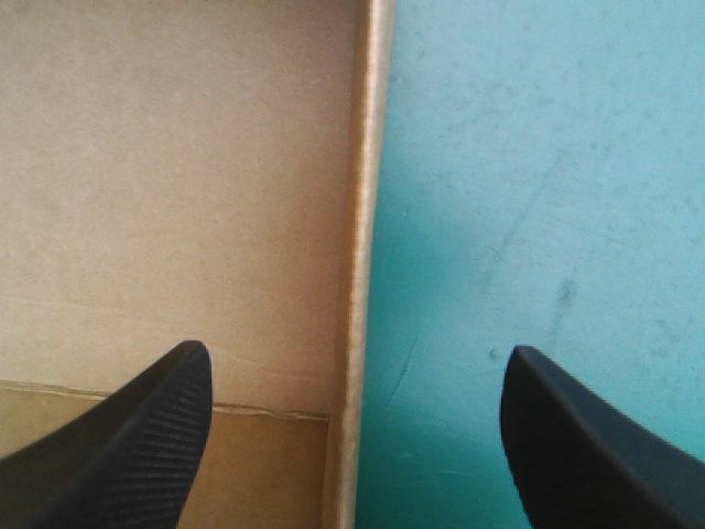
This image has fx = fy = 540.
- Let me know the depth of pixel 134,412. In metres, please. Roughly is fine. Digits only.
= 0.09
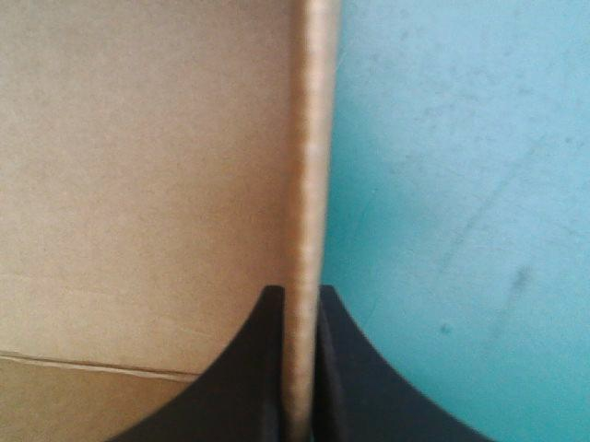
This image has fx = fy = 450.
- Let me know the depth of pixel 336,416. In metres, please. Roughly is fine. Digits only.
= 0.07
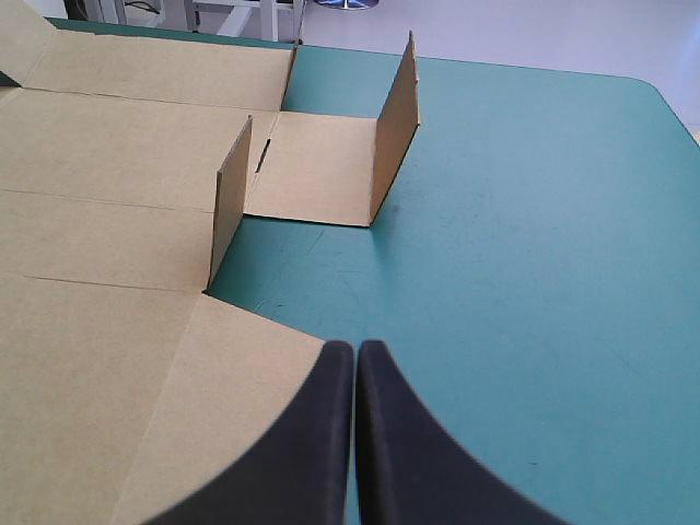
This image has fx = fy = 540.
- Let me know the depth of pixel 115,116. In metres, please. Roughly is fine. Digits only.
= 0.55
